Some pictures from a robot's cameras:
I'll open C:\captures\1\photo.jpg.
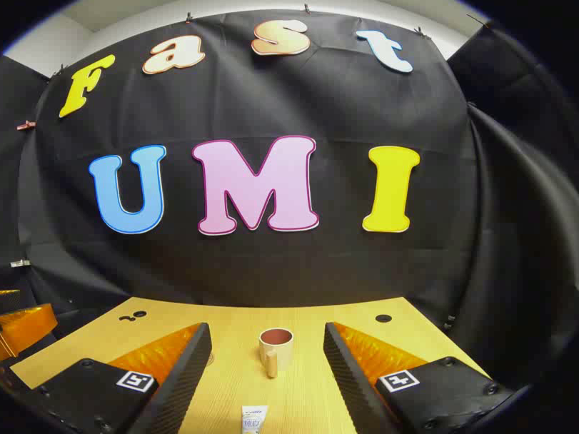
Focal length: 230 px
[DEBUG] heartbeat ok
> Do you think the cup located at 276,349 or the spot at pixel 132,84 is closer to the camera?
The cup located at 276,349
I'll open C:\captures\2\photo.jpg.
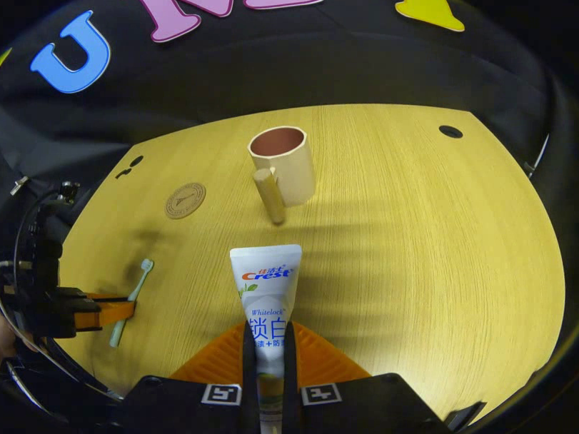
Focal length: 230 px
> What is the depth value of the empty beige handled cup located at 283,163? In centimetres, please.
26.2 cm
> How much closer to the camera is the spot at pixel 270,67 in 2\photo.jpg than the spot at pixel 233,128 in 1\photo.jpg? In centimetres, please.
19.7 cm
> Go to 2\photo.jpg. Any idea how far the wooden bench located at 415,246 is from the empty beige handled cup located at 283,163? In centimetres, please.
19.4 cm
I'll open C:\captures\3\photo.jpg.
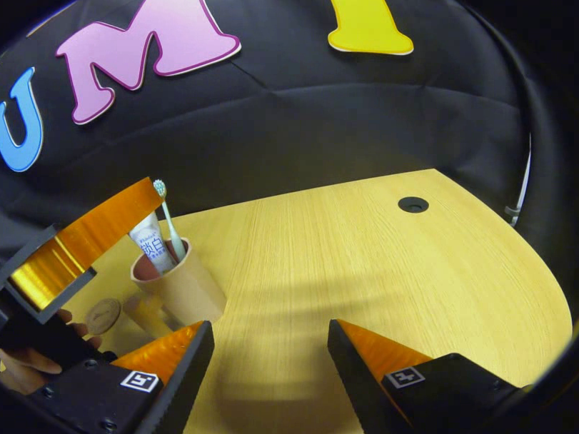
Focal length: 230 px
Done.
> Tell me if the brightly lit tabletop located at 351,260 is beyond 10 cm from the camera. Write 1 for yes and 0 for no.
1
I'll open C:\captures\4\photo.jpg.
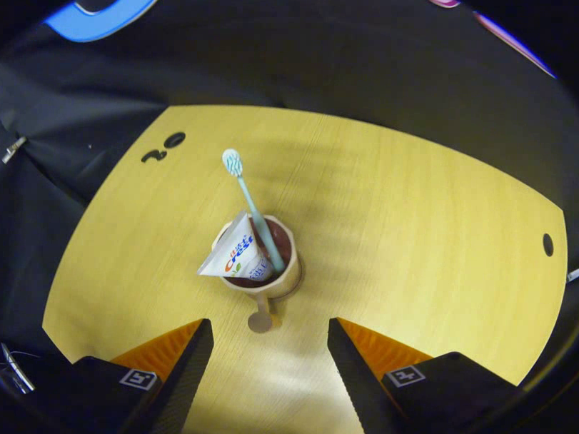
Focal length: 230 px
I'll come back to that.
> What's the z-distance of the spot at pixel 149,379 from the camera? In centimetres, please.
5.5 cm
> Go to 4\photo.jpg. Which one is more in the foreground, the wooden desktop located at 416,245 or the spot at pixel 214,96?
The wooden desktop located at 416,245
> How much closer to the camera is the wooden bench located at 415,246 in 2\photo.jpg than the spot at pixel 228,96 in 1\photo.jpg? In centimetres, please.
33.6 cm
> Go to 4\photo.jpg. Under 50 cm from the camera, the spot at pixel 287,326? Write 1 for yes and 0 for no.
1
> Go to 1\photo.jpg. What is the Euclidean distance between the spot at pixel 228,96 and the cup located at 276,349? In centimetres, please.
75.7 cm
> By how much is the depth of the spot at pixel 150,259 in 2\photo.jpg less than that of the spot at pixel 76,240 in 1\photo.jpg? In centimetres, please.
30.8 cm
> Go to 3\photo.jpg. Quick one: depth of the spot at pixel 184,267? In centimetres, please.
18.5 cm
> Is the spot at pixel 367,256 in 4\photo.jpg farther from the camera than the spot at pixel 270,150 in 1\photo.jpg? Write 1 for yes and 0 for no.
0
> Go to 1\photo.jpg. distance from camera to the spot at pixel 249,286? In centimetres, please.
72.6 cm
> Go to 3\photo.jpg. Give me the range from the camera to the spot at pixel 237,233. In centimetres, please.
38.2 cm
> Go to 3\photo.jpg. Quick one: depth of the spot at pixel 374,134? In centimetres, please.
38.6 cm
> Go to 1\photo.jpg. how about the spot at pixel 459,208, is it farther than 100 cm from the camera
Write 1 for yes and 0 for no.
0
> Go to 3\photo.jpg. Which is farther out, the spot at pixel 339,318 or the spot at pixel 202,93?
The spot at pixel 202,93
